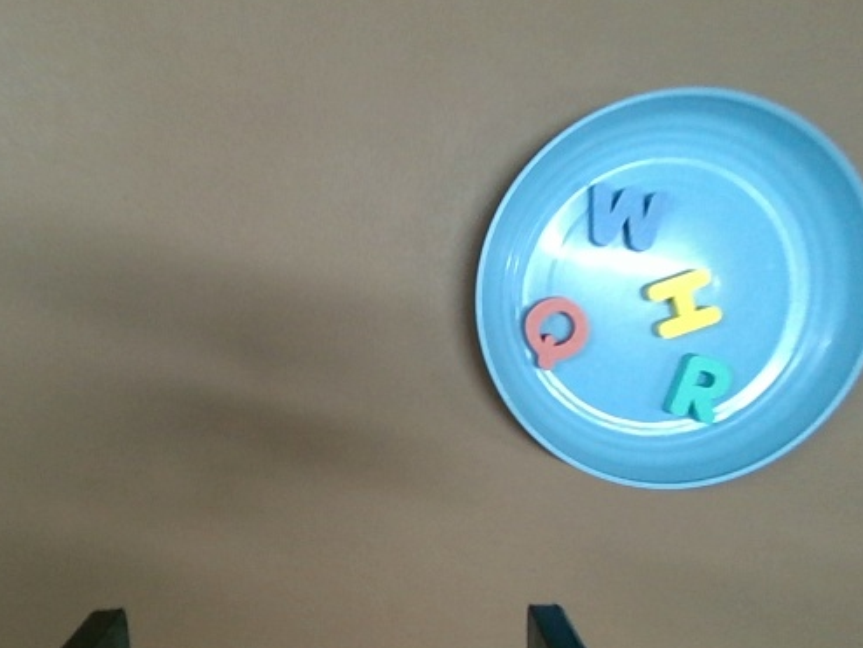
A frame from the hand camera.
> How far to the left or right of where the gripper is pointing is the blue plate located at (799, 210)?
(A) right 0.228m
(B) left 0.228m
(A)
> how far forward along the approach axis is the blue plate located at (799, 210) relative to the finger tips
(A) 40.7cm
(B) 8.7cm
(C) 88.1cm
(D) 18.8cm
(D)
